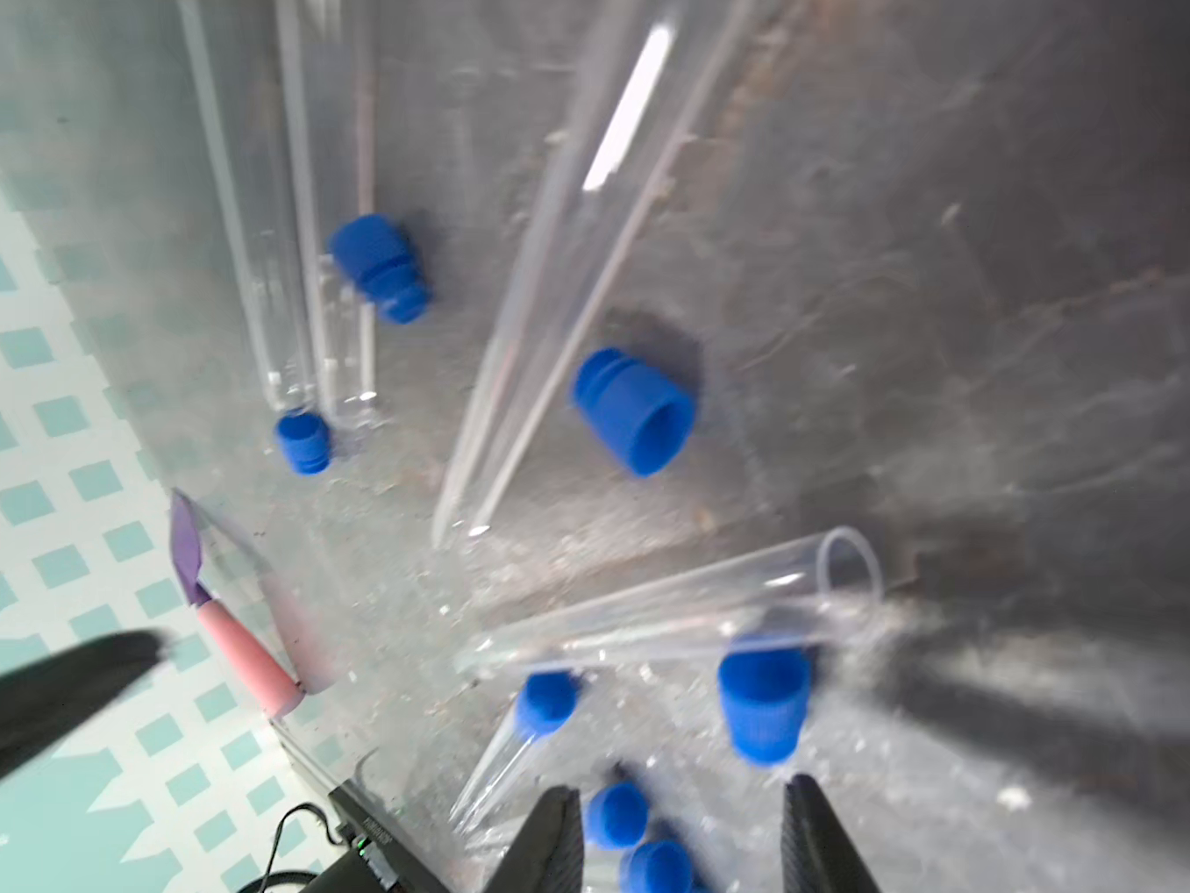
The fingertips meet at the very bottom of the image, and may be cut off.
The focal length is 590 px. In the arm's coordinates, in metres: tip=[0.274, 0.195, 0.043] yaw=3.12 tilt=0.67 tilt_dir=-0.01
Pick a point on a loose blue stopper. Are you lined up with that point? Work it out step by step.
Loose blue stopper: at (761, 703)
Spot straight below the gripper: (750, 747)
Offset right in the image ≈ 0.002 m
Offset up in the image ≈ 0.012 m
Image right, in the arm's axes = (cos(yaw), sin(yaw)) = (cos(3.12), sin(3.12)) = (-1.000, 0.022)
Image up, in the arm's axes = (-sin(yaw), cos(yaw)) = (-0.022, -1.000)
Move = offset right × image right + offset up × image up = 0.002 × (-1.000, 0.022) + 0.012 × (-0.022, -1.000) = (-0.002, -0.012) m
Target = tip + move = (0.274, 0.195) + (-0.002, -0.012) = (0.272, 0.183) m
Distance to move = √((-0.002)² + (-0.012)²) = 0.012 m
Lined up (within 0.02 m)? 0.012 < 0.02, so yes
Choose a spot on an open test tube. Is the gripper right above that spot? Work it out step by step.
Open test tube: at (666, 617)
Spot straight below the gripper: (750, 747)
Offset right in the image ≈ -0.031 m
Offset up in the image ≈ 0.005 m
Image right, in the arm's axes = (cos(yaw), sin(yaw)) = (cos(3.12), sin(3.12)) = (-1.000, 0.022)
Image up, in the arm's axes = (-sin(yaw), cos(yaw)) = (-0.022, -1.000)
Move = offset right × image right + offset up × image up = -0.031 × (-1.000, 0.022) + 0.005 × (-0.022, -1.000) = (0.031, -0.006) m
Target = tip + move = (0.274, 0.195) + (0.031, -0.006) = (0.305, 0.189) m
Distance to move = √(0.031² + (-0.006)²) = 0.032 m
Lined up (within 0.02 m)? 0.032 ≥ 0.02, so no
